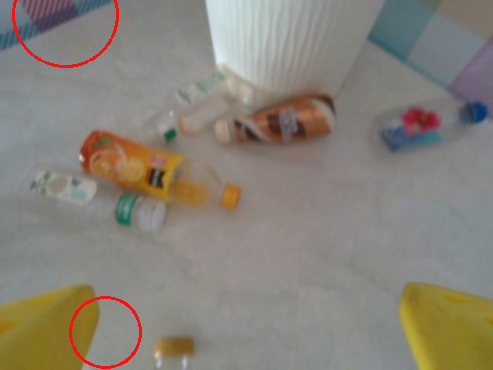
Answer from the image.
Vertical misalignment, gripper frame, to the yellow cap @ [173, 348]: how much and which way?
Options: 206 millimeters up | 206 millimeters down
206 millimeters down
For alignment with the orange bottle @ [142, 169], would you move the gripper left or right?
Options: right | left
left
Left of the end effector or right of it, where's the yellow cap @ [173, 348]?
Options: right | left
left
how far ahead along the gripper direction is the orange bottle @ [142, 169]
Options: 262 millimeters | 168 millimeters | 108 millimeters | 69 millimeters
262 millimeters
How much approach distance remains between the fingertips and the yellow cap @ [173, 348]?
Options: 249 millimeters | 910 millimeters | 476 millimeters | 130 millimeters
130 millimeters
